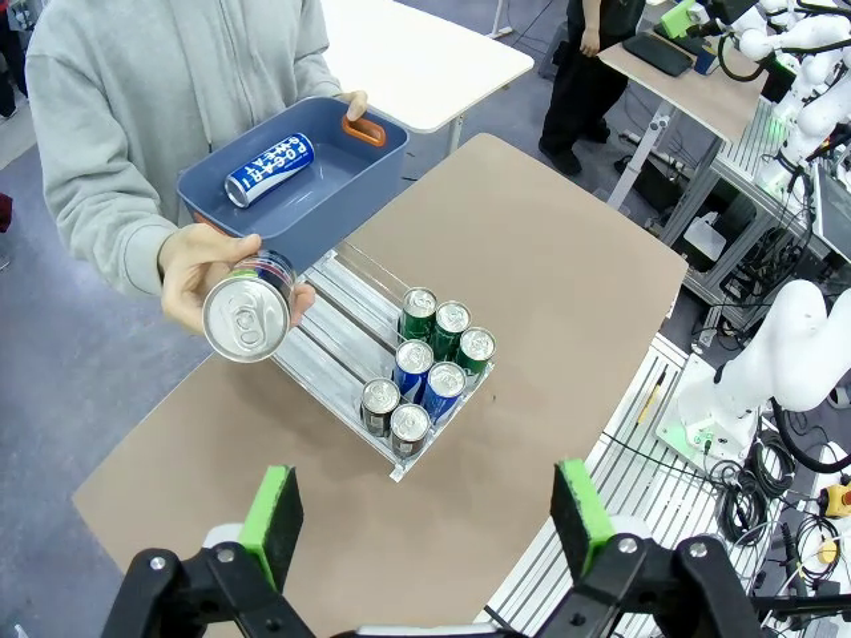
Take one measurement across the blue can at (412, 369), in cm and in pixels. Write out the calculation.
Actual size: about 4.5 cm
Edges: (395, 365), (427, 374)
Size in pixels = sqrt((427 - 395)^2 + (374 - 365)^2) = 33 px
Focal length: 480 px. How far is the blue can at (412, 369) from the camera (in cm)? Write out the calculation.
Depth = focal length * actual size / size in pixels = 480 * 4.5 / 33 = 65.5 cm
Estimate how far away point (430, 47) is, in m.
1.33
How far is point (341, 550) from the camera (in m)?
0.64
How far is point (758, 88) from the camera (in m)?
1.69
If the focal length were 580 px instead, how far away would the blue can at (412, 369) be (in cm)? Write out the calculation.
Depth = focal length * actual size / size in pixels = 580 * 4.5 / 33 = 79.1 cm
